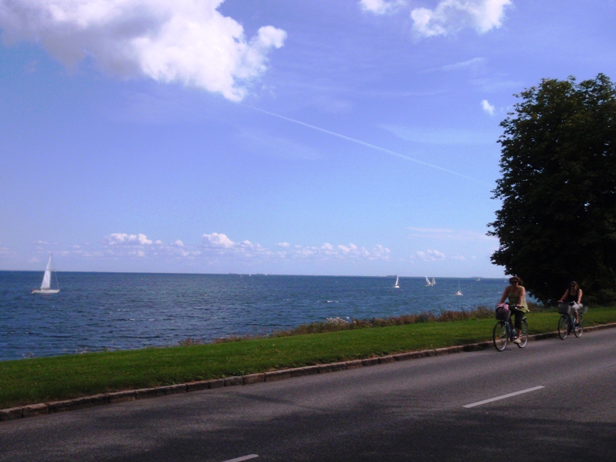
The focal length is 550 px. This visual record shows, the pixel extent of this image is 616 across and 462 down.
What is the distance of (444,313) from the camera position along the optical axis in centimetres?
2595

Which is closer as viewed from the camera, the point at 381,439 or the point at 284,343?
the point at 381,439

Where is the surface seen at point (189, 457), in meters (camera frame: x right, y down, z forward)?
(-1.18, 2.26, 5.50)

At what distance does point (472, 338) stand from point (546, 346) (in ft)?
6.59

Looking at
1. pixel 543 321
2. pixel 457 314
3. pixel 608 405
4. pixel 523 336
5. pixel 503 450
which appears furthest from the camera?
pixel 457 314

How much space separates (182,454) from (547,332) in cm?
1550

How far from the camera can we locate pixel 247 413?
7426 mm

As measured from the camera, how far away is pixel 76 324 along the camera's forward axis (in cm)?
4153

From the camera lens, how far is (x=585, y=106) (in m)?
30.6

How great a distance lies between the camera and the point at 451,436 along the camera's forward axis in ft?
20.0

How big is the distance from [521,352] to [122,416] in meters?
10.4

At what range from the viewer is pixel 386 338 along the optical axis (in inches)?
603

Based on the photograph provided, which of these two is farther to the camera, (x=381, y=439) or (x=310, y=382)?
(x=310, y=382)

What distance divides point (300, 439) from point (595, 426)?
351cm

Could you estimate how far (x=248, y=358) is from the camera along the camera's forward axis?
11.7 meters

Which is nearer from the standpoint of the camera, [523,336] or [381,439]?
[381,439]

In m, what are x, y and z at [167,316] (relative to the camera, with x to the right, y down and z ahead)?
(-12.30, 7.50, 48.34)

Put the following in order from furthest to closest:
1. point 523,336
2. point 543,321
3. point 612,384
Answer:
point 543,321 → point 523,336 → point 612,384

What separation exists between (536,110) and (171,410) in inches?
1162

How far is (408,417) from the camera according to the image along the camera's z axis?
704cm

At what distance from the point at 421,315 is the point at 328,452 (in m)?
20.7

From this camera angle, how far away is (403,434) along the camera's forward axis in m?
6.23

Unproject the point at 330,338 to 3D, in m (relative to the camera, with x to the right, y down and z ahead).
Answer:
(0.64, 3.04, 15.52)
